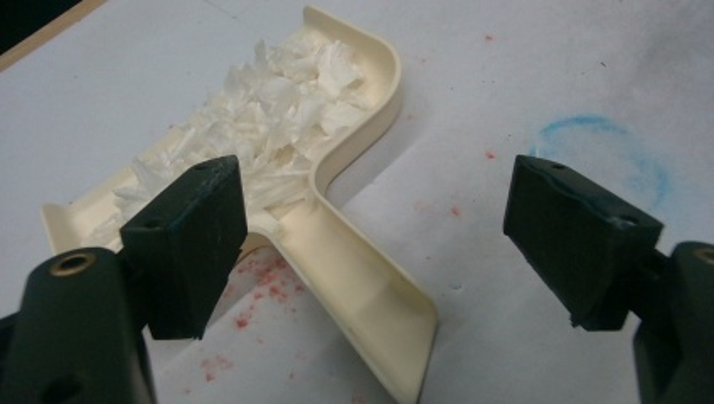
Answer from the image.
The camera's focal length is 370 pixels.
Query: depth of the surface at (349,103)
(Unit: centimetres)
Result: ~17.2 centimetres
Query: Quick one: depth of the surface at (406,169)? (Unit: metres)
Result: ~0.157 metres
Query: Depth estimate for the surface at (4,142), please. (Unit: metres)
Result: ~0.248 metres
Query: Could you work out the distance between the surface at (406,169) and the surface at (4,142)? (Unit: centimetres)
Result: ~27.9 centimetres
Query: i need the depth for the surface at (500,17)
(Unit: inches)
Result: ~7.4 inches
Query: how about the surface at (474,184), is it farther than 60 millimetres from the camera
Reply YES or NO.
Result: YES
